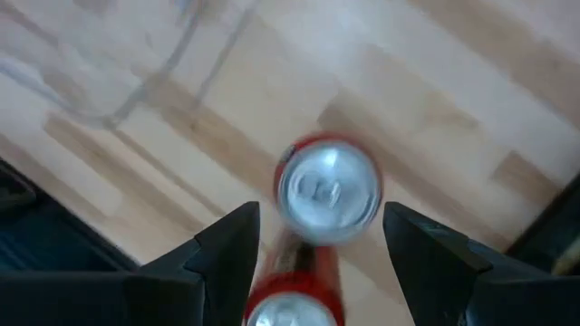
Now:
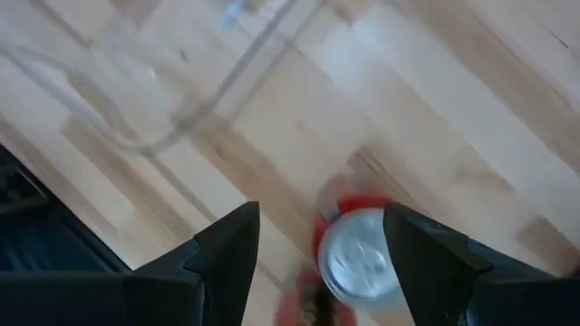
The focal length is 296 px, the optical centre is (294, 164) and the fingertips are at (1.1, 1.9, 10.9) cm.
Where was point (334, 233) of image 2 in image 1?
[291, 170]
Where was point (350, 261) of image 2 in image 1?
[308, 194]
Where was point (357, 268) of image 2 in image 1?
[316, 200]
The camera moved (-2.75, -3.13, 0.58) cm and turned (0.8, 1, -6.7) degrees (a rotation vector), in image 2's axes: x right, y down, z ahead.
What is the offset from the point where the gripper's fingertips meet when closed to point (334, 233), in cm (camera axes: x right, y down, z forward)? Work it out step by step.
Match in image 1: (291, 170)
Lens distortion: small
Corrected for the turn = (291, 170) rotated by (-0.8, -1, 6.7) degrees = (285, 173)
Shift in y = 173 - 233 = -60 px
Pixels from centre = 173 - 164 = 9 px
Depth = (focal length * move down - pixels from centre * move ahead) / shift = (296 * (-3.13) - 9 * 0.58) / (-60) = (-926.48 - 5.22) / (-60) = -931.7 / (-60) = 15.5 cm
Right of the camera = (x - centre x) * depth / focal length = (334 - 294) * 15.5 / 296 = 2.1 cm
Down from the camera = (y - centre y) * depth / focal length = (233 - 164) * 15.5 / 296 = 3.6 cm
From the fingertips = (right, down, depth) - fingertips = (2.1, 3.6, 15.5) - (1.1, 1.9, 10.9) = (1.0, 1.7, 4.6) cm
Between the fingers? no
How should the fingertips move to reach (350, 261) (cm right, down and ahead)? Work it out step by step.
Match in image 1: (308, 194)
Lens distortion: small
Corrected for the turn = (308, 194) rotated by (-0.8, -1, 6.7) degrees = (299, 199)
Shift in y = 199 - 261 = -62 px
Pixels from centre = 199 - 164 = 35 px
Depth = (focal length * move down - pixels from centre * move ahead) / shift = (296 * (-3.13) - 35 * 0.58) / (-62) = (-926.48 - 20.3) / (-62) = -946.78 / (-62) = 15.3 cm
Right of the camera = (x - centre x) * depth / focal length = (350 - 294) * 15.3 / 296 = 2.9 cm
Down from the camera = (y - centre y) * depth / focal length = (261 - 164) * 15.3 / 296 = 5.0 cm
From the fingertips = (right, down, depth) - fingertips = (2.9, 5.0, 15.3) - (1.1, 1.9, 10.9) = (1.8, 3.1, 4.4) cm
Between the fingers? no
